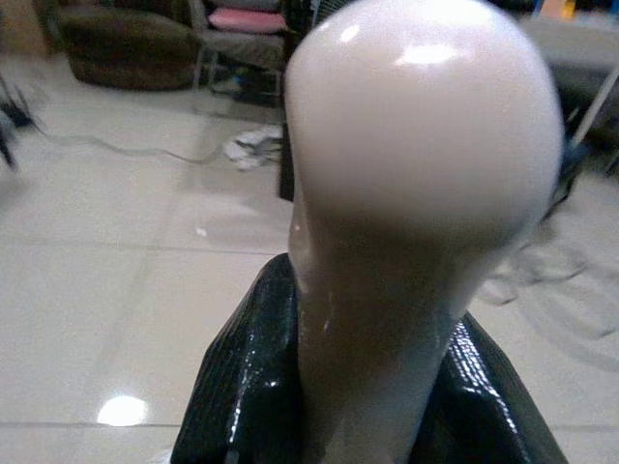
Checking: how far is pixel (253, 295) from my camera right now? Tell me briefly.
By my estimate, pixel (253, 295) is 0.070 m from the camera.

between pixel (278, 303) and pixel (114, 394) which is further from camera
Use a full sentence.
Of the two, pixel (278, 303) and pixel (114, 394), the farther is pixel (114, 394).

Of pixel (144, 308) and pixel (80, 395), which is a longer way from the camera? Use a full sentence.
As for pixel (144, 308) and pixel (80, 395), the farther away is pixel (144, 308).

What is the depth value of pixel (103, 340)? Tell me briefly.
Along the camera's viewing axis, pixel (103, 340) is 0.822 m out.

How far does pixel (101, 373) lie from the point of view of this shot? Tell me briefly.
Pixel (101, 373) is at a depth of 0.775 m.

